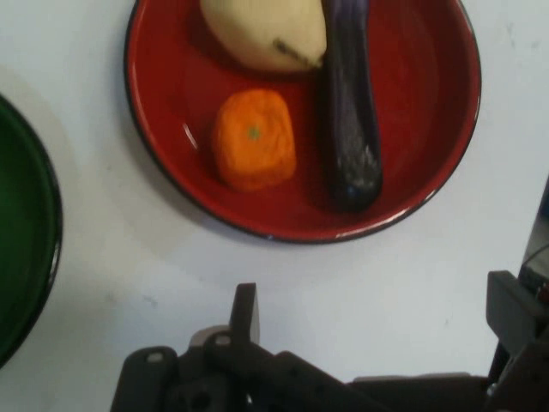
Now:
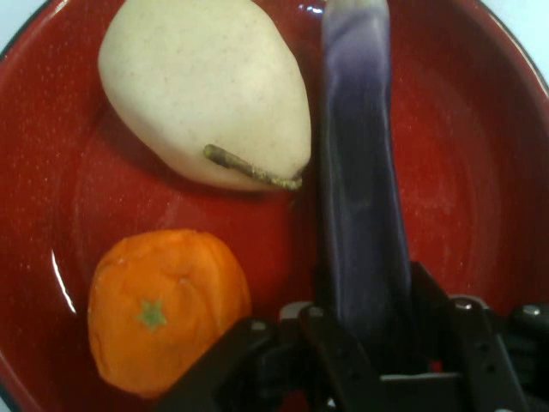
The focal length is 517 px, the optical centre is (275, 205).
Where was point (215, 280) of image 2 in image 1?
[285, 113]
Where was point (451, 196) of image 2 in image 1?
[411, 73]
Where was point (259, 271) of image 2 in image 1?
[299, 124]
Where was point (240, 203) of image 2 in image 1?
[284, 85]
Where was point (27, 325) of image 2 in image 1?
[176, 153]
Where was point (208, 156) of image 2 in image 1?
[275, 45]
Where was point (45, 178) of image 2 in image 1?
[168, 73]
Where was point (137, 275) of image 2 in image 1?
[243, 112]
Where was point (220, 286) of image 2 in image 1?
[287, 117]
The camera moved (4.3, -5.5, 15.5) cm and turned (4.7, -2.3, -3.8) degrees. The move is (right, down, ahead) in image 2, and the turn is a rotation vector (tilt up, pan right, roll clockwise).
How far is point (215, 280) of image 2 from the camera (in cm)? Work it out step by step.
In image 1: (285, 113)
Lens distortion: small
Without the rotation = (285, 113) rotated by (-4.7, 2.3, 3.8) degrees = (310, 158)
Parallax in y = 158 − 280 = -122 px
Pixels from centre = 158 − 205 = -47 px
Depth = (focal length × move down − pixels from centre × move ahead) ÷ parallax = (517 × (-5.5) − (-47) × 15.5) ÷ (-122) = (-2843.5 − (-728.5)) ÷ (-122) = -2115 ÷ (-122) = 17.3 cm
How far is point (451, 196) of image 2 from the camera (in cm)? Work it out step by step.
In image 1: (411, 73)
Lens distortion: small
Without the rotation = (411, 73) rotated by (-4.7, 2.3, 3.8) degrees = (438, 126)
Parallax in y = 126 − 196 = -70 px
Pixels from centre = 126 − 205 = -79 px
Depth = (focal length × move down − pixels from centre × move ahead) ÷ parallax = (517 × (-5.5) − (-79) × 15.5) ÷ (-70) = (-2843.5 − (-1224.5)) ÷ (-70) = -1619 ÷ (-70) = 23.1 cm
